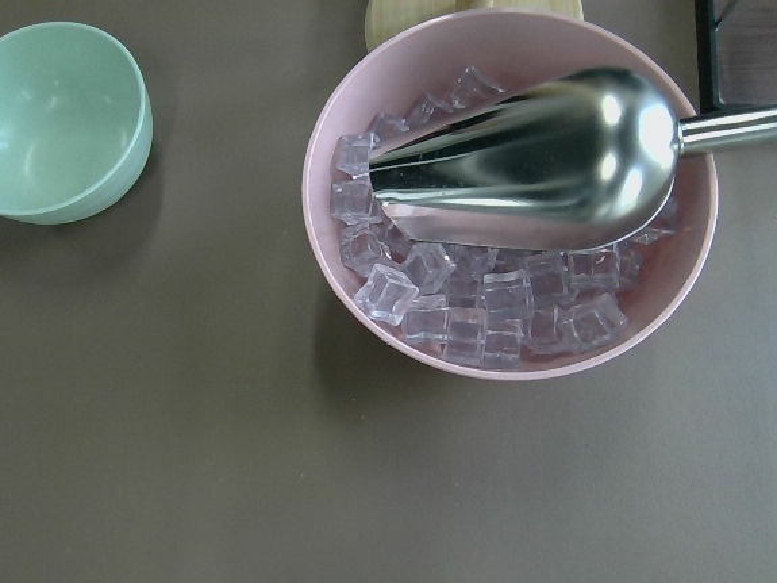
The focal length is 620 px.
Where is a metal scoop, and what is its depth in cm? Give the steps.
Position in the image: (564, 165)
Endpoints: (561, 78), (619, 238)
Span in the image = sqrt((619 - 561)^2 + (238 - 78)^2) = 170 px
Physical span: about 8.1 cm
Distance = focal length * physical span / span in the image = 620 * 8.1 / 170 = 29.5 cm
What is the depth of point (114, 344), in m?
0.398
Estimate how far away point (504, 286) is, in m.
0.330
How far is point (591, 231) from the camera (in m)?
0.298
